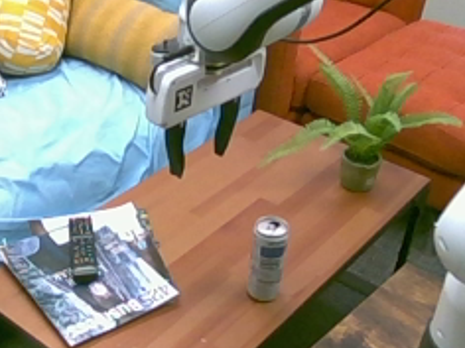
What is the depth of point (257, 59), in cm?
106.5
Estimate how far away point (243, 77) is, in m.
1.065
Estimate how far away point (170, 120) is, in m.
0.999
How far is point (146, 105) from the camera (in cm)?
99.9
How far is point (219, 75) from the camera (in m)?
1.031
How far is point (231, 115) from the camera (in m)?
1.098
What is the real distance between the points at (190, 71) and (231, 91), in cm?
10.1
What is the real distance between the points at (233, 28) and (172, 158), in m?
0.289
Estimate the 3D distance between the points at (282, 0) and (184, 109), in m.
0.254
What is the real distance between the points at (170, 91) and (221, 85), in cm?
10.0
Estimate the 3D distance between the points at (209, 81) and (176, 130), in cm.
7.8
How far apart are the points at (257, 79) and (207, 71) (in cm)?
11.8
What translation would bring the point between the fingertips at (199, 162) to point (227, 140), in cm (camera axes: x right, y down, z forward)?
4.0, -3.1, 0.3
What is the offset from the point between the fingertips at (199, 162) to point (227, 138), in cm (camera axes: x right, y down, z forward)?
4.0, -3.4, 0.0
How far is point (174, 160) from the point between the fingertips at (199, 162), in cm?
5.8
